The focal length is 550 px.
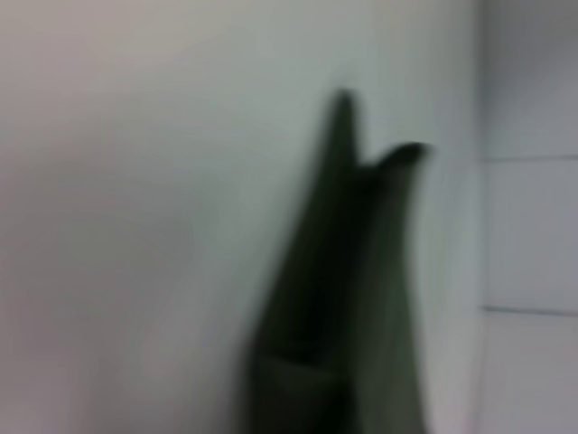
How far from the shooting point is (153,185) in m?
0.142

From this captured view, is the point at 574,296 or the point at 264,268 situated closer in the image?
the point at 264,268

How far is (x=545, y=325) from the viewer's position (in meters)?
1.140

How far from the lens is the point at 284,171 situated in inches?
8.70

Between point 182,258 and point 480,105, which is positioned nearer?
point 182,258

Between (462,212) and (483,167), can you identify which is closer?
(462,212)

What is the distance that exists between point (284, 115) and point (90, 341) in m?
0.126

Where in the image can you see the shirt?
(344, 316)

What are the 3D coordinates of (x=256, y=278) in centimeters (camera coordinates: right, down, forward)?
(-0.9, 2.1, 20.0)

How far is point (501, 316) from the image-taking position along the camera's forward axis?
3.913 feet

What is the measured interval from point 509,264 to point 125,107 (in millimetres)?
1118

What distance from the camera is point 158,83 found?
0.142 meters

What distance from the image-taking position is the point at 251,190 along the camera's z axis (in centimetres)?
19.4

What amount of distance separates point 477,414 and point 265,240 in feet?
3.226

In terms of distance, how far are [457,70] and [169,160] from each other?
65.1 cm

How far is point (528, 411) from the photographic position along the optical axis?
40.03 inches

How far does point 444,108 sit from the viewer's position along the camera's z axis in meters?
0.627

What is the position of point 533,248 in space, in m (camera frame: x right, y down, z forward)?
(0.489, 0.054, 1.085)
